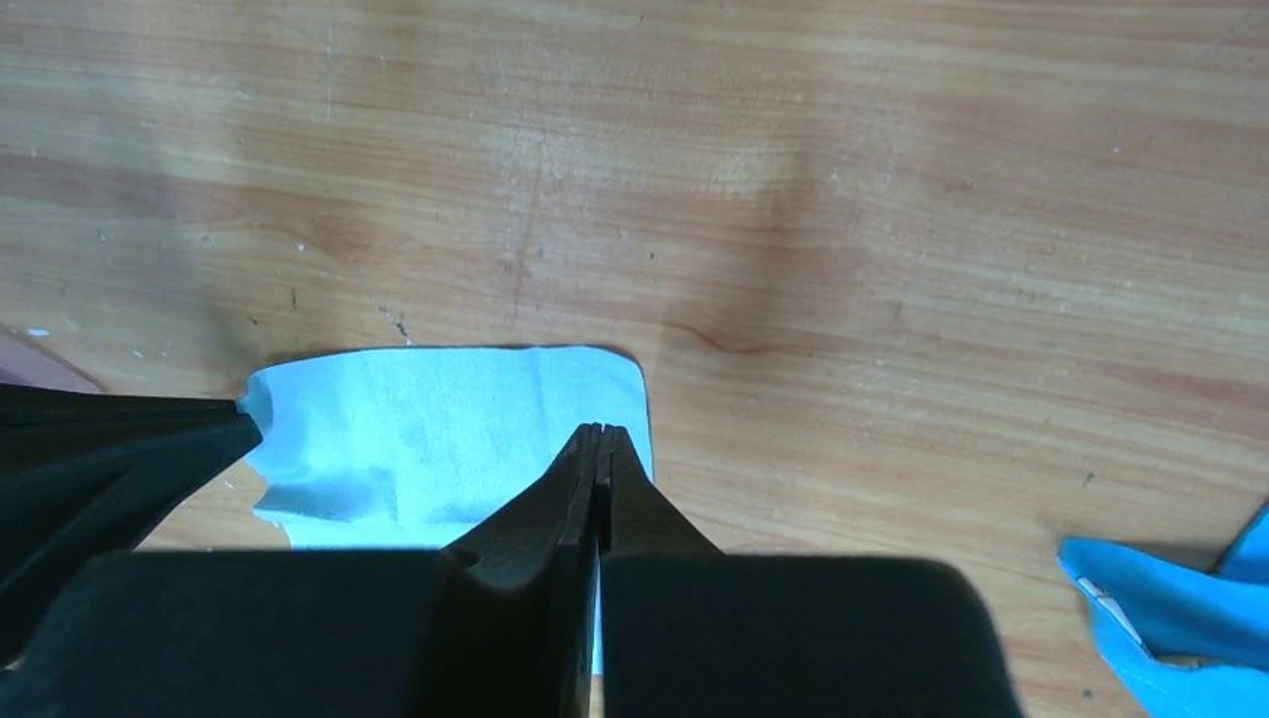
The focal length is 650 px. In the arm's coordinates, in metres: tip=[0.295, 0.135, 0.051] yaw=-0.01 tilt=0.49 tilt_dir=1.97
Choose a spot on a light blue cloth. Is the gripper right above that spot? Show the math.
Light blue cloth: pixel (1178, 620)
Going straight down, the gripper lands at: (631, 379)
Error right in the picture ≈ 0.149 m
Error up in the picture ≈ -0.054 m
Picture right, in the arm's axes = (cos(yaw), sin(yaw)) = (cos(-0.01), sin(-0.01)) = (1.000, -0.010)
Picture up, in the arm's axes = (-sin(yaw), cos(yaw)) = (0.010, 1.000)
Move = error right × picture right + error up × picture up = 0.149 × (1.000, -0.010) + (-0.054) × (0.010, 1.000) = (0.148, -0.055) m
Goal = tip + move = (0.295, 0.135) + (0.148, -0.055) = (0.443, 0.080) m
Distance to move = √(0.148² + (-0.055)²) = 0.158 m
Lined up (within 0.02 m)? 0.158 ≥ 0.02, so no
